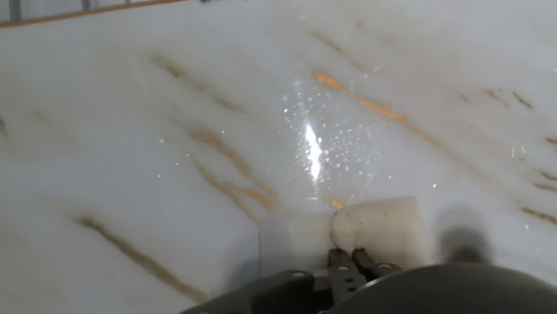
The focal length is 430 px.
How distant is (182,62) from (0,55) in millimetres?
107

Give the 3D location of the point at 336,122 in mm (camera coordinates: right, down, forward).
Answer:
(33, -19, 240)

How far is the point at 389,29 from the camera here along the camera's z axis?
24.5cm

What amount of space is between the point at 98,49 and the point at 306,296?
19.5 cm

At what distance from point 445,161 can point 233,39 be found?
0.451 ft

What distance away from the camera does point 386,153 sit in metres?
0.237

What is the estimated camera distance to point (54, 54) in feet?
0.820

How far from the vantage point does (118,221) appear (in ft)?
0.778

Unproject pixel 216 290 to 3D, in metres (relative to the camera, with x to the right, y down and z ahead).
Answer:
(-0.034, 0.072, 0.231)

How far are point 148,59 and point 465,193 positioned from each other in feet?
0.632

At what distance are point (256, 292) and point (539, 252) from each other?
0.598ft

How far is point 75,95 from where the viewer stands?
0.810 feet

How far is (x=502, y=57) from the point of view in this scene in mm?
241

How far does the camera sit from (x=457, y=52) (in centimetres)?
24.2

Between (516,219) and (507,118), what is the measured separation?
0.181 ft

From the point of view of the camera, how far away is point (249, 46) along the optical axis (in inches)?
9.72

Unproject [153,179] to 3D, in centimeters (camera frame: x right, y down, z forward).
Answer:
(-7.0, 1.3, 24.0)

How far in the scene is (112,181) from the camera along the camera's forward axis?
0.788 ft
